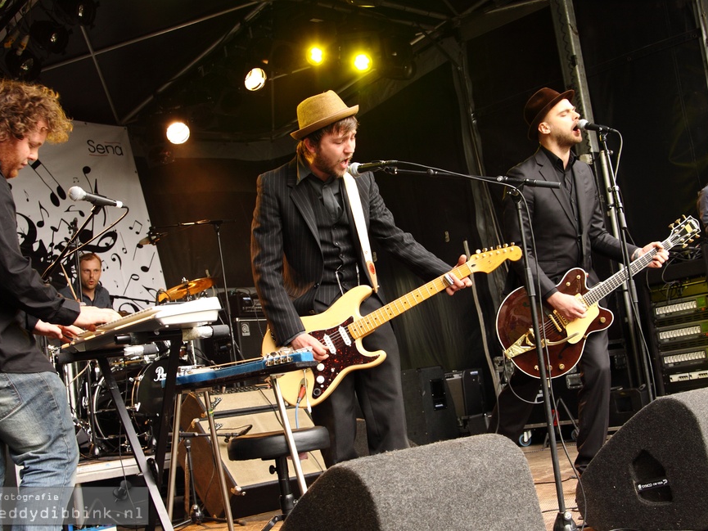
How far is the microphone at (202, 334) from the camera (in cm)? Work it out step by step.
Edge pixels: (182, 334), (229, 329)
True size across the view ≈ 18.3 cm
Size in the image = √((229 - 182)² + (334 - 329)²) = 47 px
Focal length ≈ 770 px
Depth = focal length · true size / size in the image = 770 · 18.3 / 47 = 299.8 cm
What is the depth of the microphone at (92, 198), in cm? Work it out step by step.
Edge pixels: (68, 189), (122, 207)
True size across the view ≈ 24.6 cm
Size in the image = √((122 - 68)² + (207 - 189)²) = 57 px
Depth = focal length · true size / size in the image = 770 · 24.6 / 57 = 332.3 cm
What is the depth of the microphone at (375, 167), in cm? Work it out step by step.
Edge pixels: (347, 170), (397, 166)
True size across the view ≈ 19.9 cm
Size in the image = √((397 - 347)² + (170 - 166)²) = 50 px
Depth = focal length · true size / size in the image = 770 · 19.9 / 50 = 306.5 cm
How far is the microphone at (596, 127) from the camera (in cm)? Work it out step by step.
Edge pixels: (576, 124), (620, 133)
True size across the view ≈ 22.5 cm
Size in the image = √((620 - 576)² + (133 - 124)²) = 45 px
Depth = focal length · true size / size in the image = 770 · 22.5 / 45 = 385.0 cm
